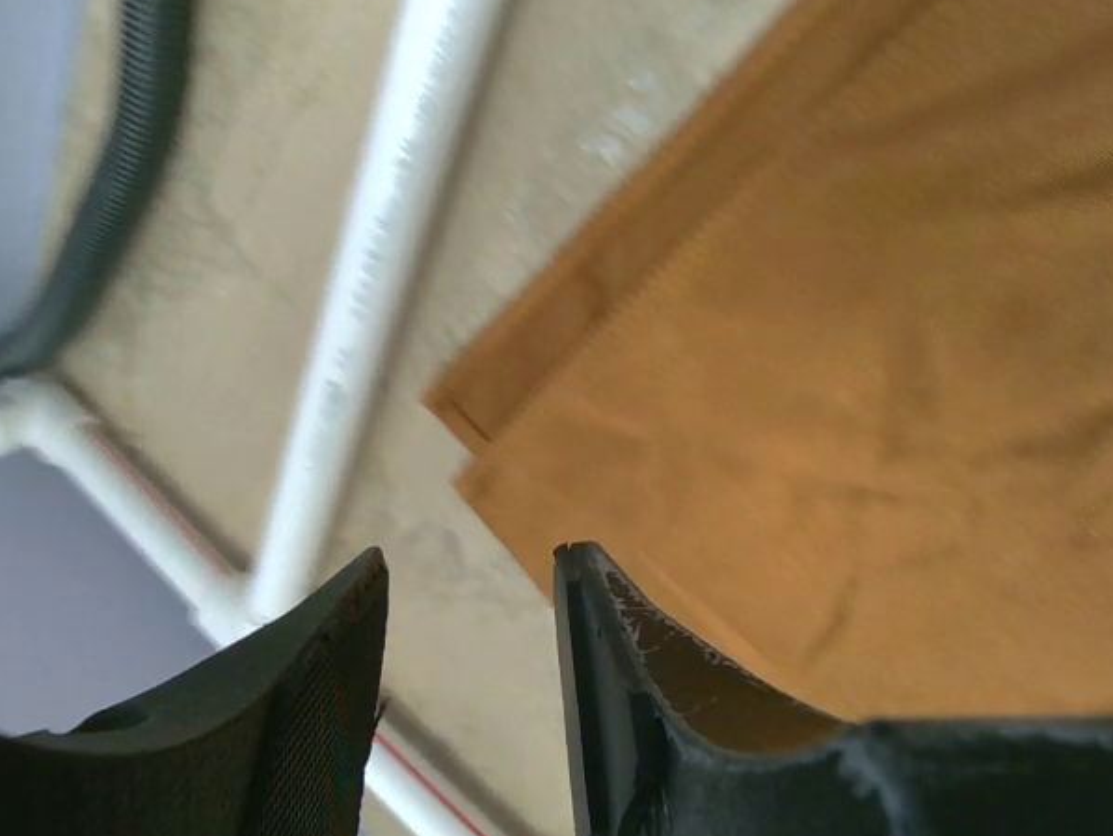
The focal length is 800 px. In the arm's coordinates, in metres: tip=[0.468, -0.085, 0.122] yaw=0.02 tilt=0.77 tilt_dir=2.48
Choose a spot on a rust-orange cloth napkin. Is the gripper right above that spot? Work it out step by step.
Rust-orange cloth napkin: at (888, 375)
Spot straight below the gripper: (718, 406)
Error right in the picture ≈ 0.042 m
Error up in the picture ≈ 0.017 m
Picture right, in the arm's axes = (cos(yaw), sin(yaw)) = (cos(0.02), sin(0.02)) = (1.000, 0.020)
Picture up, in the arm's axes = (-sin(yaw), cos(yaw)) = (-0.020, 1.000)
Move = error right * picture right + error up * picture up = 0.042 * (1.000, 0.020) + 0.017 * (-0.020, 1.000) = (0.042, 0.018) m
Goal = tip + move = (0.468, -0.085) + (0.042, 0.018) = (0.510, -0.067) m
Length of the move = sqrt(0.042^2 + 0.018^2) = 0.046 m
Lined up (within 0.02 m)? 0.046 >= 0.02, so no
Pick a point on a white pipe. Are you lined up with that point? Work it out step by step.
White pipe: at (451, 15)
Spot straight below the gripper: (718, 406)
Error right in the picture ≈ -0.076 m
Error up in the picture ≈ 0.101 m
Picture right, in the arm's axes = (cos(yaw), sin(yaw)) = (cos(0.02), sin(0.02)) = (1.000, 0.020)
Picture up, in the arm's axes = (-sin(yaw), cos(yaw)) = (-0.020, 1.000)
Move = error right * picture right + error up * picture up = -0.076 * (1.000, 0.020) + 0.101 * (-0.020, 1.000) = (-0.078, 0.099) m
Goal = tip + move = (0.468, -0.085) + (-0.078, 0.099) = (0.390, 0.014) m
Length of the move = sqrt((-0.078)^2 + 0.099^2) = 0.126 m
Lined up (within 0.02 m)? 0.126 >= 0.02, so no
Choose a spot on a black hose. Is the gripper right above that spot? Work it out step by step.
Black hose: at (82, 285)
Spot straight below the gripper: (718, 406)
Error right in the picture ≈ -0.292 m
Error up in the picture ≈ 0.001 m
Picture right, in the arm's axes = (cos(yaw), sin(yaw)) = (cos(0.02), sin(0.02)) = (1.000, 0.020)
Picture up, in the arm's axes = (-sin(yaw), cos(yaw)) = (-0.020, 1.000)
Move = error right * picture right + error up * picture up = -0.292 * (1.000, 0.020) + 0.001 * (-0.020, 1.000) = (-0.292, -0.005) m
Goal = tip + move = (0.468, -0.085) + (-0.292, -0.005) = (0.176, -0.090) m
Length of the move = sqrt((-0.292)^2 + (-0.005)^2) = 0.292 m
Lined up (within 0.02 m)? 0.292 >= 0.02, so no
